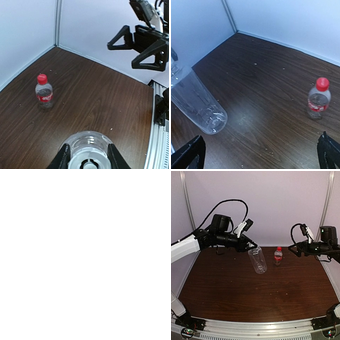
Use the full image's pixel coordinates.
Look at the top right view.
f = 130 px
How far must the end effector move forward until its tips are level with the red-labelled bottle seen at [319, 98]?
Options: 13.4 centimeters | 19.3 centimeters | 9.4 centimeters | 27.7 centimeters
19.3 centimeters
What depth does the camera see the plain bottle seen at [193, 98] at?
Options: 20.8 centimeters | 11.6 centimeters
20.8 centimeters
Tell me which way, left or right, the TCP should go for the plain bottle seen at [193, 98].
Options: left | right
left
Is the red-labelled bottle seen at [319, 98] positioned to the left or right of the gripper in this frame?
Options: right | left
right
